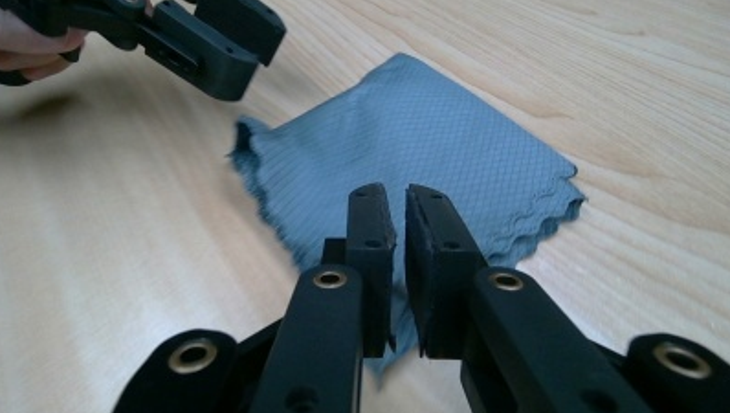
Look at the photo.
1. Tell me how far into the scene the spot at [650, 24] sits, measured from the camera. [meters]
The depth is 0.246 meters.
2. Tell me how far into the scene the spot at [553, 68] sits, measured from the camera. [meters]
The depth is 0.225 meters.
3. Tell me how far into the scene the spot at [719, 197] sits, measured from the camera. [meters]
The depth is 0.167 meters.
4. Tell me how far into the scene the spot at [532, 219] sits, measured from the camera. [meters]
The depth is 0.163 meters.
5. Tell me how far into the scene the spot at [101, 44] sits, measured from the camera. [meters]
The depth is 0.267 meters.
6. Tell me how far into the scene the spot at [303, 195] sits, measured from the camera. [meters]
The depth is 0.173 meters.
